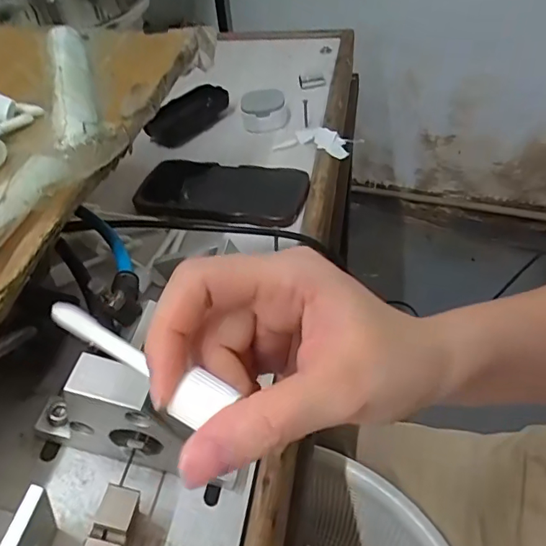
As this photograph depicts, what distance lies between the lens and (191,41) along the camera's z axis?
0.40m

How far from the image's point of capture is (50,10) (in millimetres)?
651

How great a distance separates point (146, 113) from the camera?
1.110 feet

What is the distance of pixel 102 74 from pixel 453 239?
136.4cm

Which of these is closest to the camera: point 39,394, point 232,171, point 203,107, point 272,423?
point 272,423

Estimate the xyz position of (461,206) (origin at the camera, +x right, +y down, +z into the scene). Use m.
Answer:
(0.569, -0.200, 1.491)

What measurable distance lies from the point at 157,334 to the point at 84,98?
0.734 feet

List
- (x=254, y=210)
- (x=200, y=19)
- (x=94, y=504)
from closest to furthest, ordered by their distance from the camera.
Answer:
(x=94, y=504) → (x=254, y=210) → (x=200, y=19)

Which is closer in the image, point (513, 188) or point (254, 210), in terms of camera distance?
point (254, 210)

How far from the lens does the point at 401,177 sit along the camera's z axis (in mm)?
1527

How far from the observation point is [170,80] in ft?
1.20

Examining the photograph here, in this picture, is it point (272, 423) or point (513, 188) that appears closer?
point (272, 423)

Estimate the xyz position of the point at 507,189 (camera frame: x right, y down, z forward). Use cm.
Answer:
(66.2, -23.5, 139.3)

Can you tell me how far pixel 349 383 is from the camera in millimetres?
164

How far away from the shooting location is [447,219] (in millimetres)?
1530

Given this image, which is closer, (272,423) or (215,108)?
(272,423)

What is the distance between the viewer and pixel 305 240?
1.356ft

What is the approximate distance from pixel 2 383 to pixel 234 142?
400 mm

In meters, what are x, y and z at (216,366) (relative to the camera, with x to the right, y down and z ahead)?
(-0.020, 0.033, 0.177)

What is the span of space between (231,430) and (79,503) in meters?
0.15

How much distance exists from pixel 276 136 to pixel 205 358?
1.527ft

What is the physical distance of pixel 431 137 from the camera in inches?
54.02
